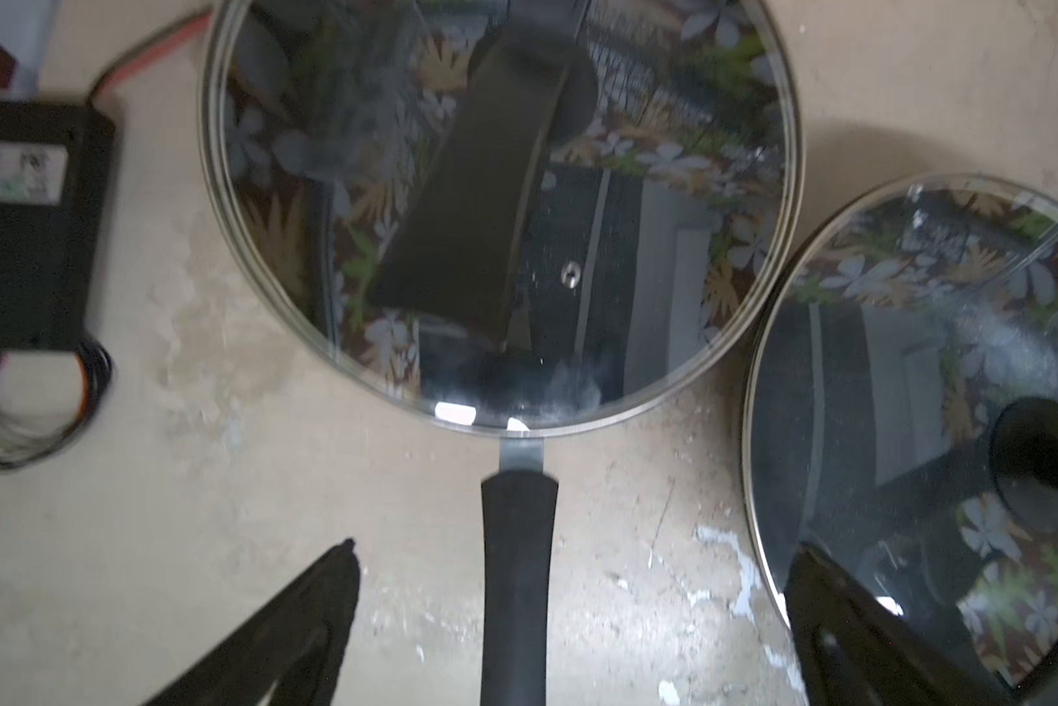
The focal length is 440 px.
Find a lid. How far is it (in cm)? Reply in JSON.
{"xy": [501, 140], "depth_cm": 14.8}
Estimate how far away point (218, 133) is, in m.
0.208
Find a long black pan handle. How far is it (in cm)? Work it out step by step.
Position in the image: (518, 494)
Opposite edges: (485, 594), (547, 595)
Apparent size = √((547 − 485)² + (595 − 594)²) = 62 px
Physical size ≈ 2.9 cm
Distance = focal length × physical size / apparent size = 440 × 2.9 / 62 = 20.6 cm
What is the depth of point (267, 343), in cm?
27.9
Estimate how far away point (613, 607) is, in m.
0.290
